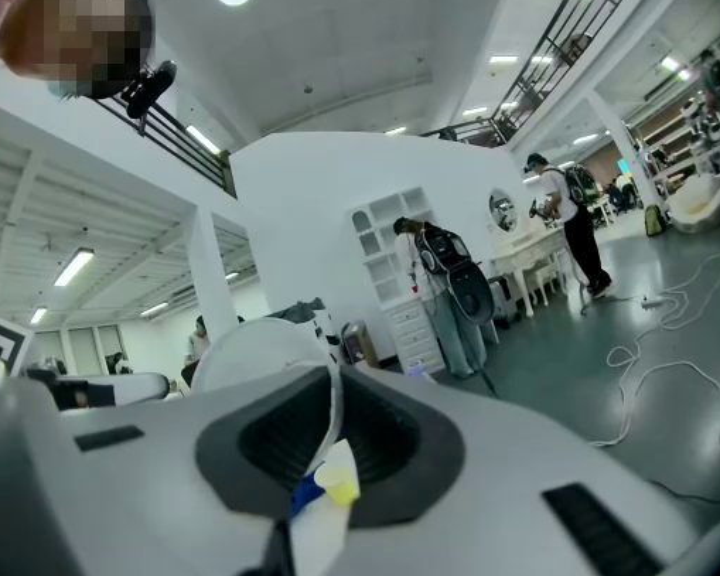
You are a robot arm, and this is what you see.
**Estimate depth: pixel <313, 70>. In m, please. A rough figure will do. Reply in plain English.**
3.3 m or so.

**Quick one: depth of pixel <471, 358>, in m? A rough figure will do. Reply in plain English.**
I'd say 1.7 m.

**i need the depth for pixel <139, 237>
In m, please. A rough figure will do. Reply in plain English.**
Pixel <139, 237> sits about 1.8 m away.

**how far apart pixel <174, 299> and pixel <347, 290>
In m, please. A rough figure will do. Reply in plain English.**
Around 4.5 m.

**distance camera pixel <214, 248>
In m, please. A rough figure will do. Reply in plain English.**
That's 1.7 m.

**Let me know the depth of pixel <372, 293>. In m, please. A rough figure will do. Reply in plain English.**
Approximately 2.5 m.

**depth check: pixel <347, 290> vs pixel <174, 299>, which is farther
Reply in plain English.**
Pixel <174, 299> lies farther out.

